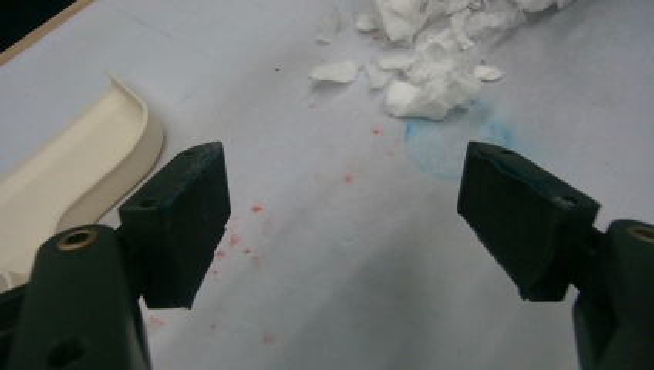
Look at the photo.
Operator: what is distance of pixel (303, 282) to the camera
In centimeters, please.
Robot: around 13.3 cm
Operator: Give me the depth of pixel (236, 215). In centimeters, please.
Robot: around 15.8 cm
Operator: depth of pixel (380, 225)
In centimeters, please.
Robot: around 13.8 cm
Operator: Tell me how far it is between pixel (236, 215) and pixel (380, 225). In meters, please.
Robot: around 0.068 m
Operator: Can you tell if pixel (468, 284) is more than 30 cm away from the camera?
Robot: nope
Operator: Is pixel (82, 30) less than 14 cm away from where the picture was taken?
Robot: nope
